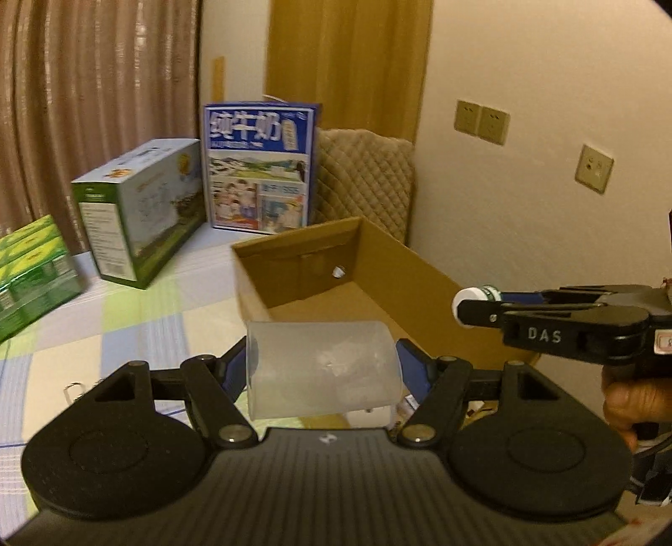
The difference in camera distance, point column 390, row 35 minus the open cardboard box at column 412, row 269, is 10.0 inches.
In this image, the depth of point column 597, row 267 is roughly 21.1 inches.
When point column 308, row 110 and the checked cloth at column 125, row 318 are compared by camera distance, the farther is point column 308, row 110.
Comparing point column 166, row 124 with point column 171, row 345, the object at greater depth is point column 166, row 124.
